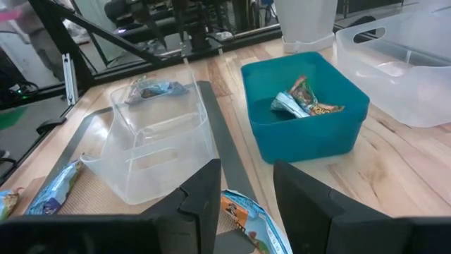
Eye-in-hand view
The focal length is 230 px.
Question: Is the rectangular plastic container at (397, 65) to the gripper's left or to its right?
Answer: Right

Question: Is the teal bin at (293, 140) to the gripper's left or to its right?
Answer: Right

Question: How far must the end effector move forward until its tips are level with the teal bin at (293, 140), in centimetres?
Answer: 13.5 centimetres

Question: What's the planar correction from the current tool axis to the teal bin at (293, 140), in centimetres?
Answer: Right by 6.2 centimetres / down by 4.5 centimetres

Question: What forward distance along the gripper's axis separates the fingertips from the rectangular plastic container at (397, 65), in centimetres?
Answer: 31.2 centimetres

